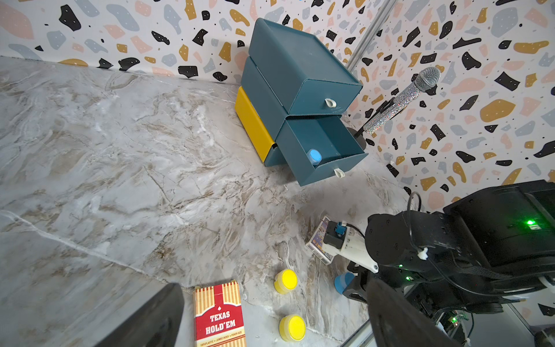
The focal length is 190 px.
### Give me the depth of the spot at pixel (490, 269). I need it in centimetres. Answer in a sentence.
In camera coordinates, the spot at pixel (490, 269) has a depth of 19.6cm.

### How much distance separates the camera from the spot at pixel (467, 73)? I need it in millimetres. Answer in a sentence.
The estimated depth of the spot at pixel (467, 73) from the camera is 575mm.

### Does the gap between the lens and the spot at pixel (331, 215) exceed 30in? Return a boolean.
False

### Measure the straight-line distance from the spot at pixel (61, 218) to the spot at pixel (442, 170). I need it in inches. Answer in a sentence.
The distance from the spot at pixel (61, 218) to the spot at pixel (442, 170) is 38.1in.

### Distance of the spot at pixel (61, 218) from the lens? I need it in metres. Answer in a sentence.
From the viewpoint of this photo, the spot at pixel (61, 218) is 0.282m away.

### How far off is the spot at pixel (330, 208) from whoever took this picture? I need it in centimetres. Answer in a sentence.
The distance from the camera to the spot at pixel (330, 208) is 50.5cm.

